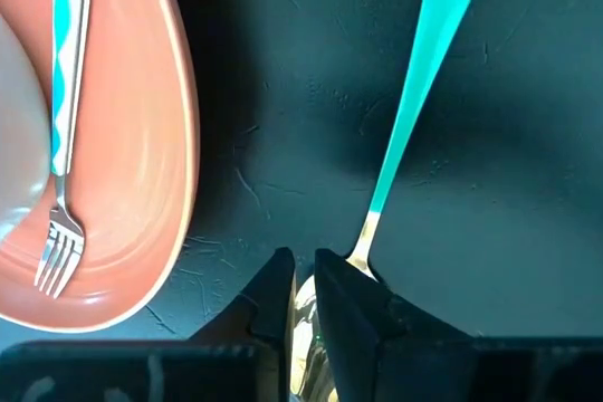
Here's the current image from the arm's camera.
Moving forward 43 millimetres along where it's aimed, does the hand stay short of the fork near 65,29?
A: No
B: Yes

B: Yes

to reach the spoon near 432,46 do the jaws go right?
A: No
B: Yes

B: Yes

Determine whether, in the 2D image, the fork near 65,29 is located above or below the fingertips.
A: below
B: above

B: above

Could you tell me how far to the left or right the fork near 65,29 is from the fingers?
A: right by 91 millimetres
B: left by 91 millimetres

B: left by 91 millimetres

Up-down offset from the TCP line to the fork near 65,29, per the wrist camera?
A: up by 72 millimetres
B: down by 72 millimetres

A: up by 72 millimetres

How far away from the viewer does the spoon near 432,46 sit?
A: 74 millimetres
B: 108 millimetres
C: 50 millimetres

B: 108 millimetres

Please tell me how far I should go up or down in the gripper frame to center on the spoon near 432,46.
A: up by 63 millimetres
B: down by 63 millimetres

A: up by 63 millimetres

